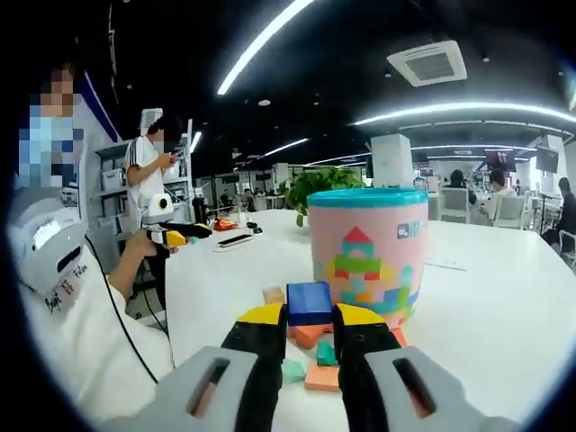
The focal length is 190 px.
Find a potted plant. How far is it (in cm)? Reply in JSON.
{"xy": [309, 182], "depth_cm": 71.1}
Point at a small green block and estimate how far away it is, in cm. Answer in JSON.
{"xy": [325, 355], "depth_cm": 17.9}
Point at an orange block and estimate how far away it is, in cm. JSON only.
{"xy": [320, 377], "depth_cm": 15.5}
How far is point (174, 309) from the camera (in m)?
0.302
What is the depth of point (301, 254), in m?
0.619
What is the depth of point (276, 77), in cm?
231.9
